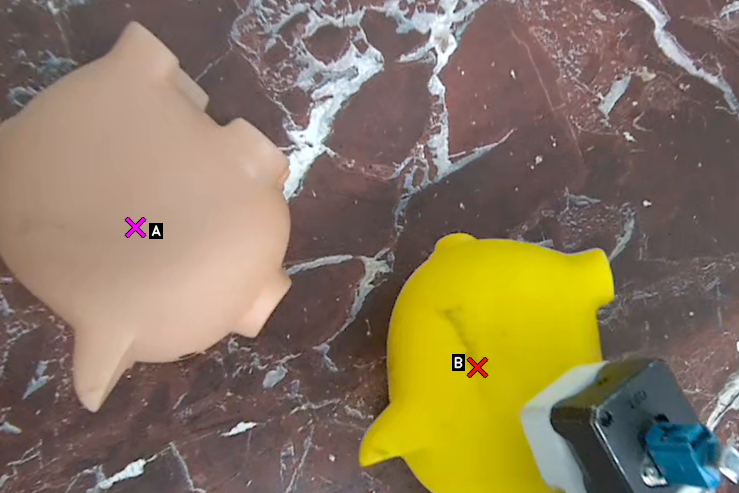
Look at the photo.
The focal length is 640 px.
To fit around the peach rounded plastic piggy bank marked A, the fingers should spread 101 mm.
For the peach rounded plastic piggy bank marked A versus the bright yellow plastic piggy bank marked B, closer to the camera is the peach rounded plastic piggy bank.
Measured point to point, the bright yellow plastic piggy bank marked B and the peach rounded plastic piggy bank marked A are 138 mm apart.
